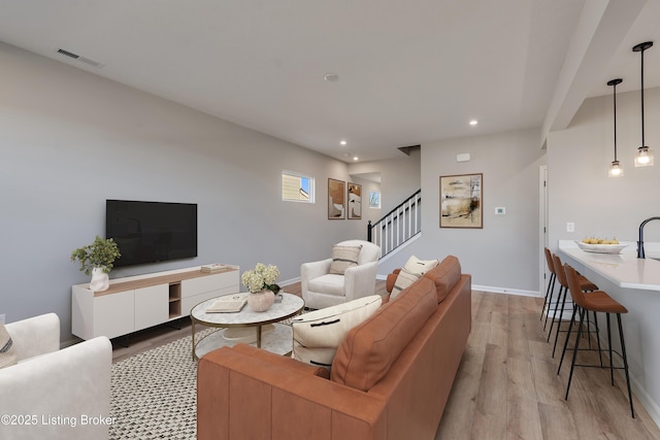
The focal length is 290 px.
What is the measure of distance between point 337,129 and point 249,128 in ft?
4.69

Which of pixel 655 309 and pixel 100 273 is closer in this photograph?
pixel 655 309

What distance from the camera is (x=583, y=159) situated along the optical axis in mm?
3572

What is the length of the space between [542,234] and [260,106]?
4.58m

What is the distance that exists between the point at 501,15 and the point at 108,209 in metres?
3.95

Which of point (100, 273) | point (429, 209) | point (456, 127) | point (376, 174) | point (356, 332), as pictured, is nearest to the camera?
point (356, 332)

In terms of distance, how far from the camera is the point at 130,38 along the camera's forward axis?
7.93 ft

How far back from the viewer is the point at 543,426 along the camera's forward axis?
5.96ft

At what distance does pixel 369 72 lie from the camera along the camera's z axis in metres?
2.97

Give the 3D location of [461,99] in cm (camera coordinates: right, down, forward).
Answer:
(162, -149, 363)

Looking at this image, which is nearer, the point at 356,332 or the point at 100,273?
the point at 356,332

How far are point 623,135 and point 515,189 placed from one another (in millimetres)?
1596

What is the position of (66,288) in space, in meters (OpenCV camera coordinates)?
(-2.55, 0.66, 2.85)

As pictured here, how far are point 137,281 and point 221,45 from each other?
8.26ft

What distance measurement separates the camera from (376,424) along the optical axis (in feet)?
2.70

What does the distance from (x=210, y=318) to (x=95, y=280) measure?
131cm

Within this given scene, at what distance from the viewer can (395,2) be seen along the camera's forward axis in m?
2.00

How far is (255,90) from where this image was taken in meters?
3.38

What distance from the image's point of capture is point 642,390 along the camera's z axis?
2064mm

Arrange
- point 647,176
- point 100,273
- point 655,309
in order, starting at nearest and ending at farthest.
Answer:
1. point 655,309
2. point 100,273
3. point 647,176

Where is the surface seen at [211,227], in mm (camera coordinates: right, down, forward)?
(-1687, 103, 4215)

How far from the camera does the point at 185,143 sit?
3861mm

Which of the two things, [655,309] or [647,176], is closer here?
[655,309]
